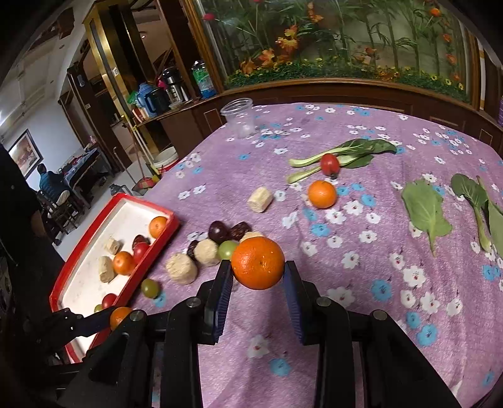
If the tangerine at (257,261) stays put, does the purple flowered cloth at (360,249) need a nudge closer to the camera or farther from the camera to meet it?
closer
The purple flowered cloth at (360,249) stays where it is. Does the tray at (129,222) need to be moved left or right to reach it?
right
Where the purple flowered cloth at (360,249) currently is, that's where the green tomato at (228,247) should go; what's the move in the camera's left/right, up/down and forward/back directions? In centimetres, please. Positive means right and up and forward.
(14.2, -0.2, -2.5)
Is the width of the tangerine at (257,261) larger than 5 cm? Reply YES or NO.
NO
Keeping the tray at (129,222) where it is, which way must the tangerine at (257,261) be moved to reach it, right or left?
left
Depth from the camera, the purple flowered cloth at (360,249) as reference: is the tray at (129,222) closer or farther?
farther
